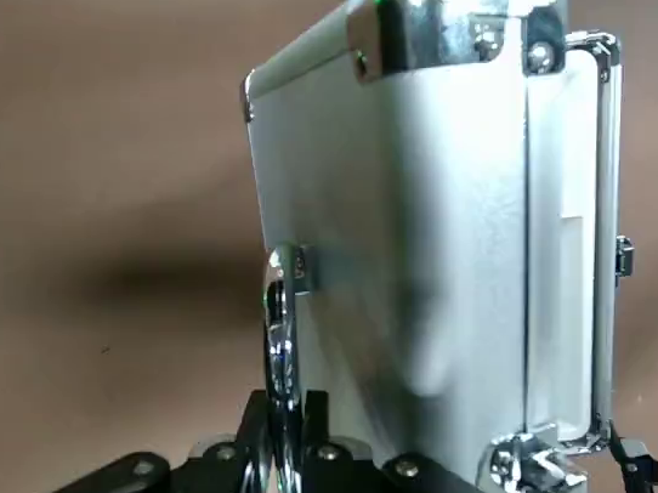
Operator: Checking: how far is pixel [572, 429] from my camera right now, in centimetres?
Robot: 30.1 centimetres.
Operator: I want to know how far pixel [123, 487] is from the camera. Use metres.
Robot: 0.094 metres.
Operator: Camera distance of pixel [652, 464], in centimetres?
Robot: 28.3 centimetres.
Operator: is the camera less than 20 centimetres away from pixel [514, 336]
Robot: Yes.
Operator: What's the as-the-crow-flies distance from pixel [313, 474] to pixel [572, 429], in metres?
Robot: 0.267 metres.
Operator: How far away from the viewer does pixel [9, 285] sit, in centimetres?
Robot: 38.0 centimetres.
